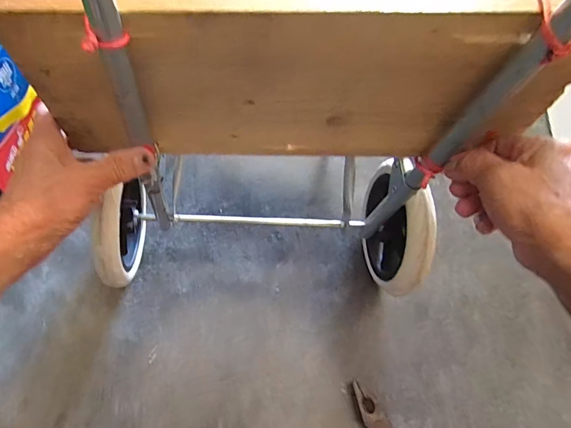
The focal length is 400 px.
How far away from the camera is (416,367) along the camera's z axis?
1.556 feet

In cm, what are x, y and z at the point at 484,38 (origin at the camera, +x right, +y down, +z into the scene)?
(11.0, -9.9, 23.7)

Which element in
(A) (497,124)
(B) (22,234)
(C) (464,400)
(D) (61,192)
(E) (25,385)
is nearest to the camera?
(B) (22,234)

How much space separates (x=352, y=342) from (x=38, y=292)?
0.372 metres

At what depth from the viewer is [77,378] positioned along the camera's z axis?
40.8 centimetres

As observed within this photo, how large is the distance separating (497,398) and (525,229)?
305 millimetres

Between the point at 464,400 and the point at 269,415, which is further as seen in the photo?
the point at 464,400

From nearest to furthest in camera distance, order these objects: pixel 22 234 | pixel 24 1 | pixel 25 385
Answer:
pixel 24 1, pixel 22 234, pixel 25 385

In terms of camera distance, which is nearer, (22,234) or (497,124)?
(22,234)

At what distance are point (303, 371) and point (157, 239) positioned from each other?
9.23 inches

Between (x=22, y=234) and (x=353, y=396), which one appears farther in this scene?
(x=353, y=396)

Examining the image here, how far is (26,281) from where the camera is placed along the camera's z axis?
1.428ft

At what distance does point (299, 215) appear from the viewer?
0.543 m

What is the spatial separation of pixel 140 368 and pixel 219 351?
0.089m

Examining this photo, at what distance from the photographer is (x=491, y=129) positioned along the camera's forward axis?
0.319 metres

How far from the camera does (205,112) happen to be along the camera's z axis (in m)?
0.280

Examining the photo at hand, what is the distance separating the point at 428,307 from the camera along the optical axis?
51.3 cm

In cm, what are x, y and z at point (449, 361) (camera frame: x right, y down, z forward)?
(18.5, 17.0, 49.1)

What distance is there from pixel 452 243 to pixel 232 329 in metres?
0.300

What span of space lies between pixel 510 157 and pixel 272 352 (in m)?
0.304

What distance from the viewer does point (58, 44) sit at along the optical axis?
0.213 metres

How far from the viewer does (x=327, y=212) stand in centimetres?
55.0

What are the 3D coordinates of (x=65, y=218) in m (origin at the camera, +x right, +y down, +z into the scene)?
(-0.141, 0.003, 0.236)
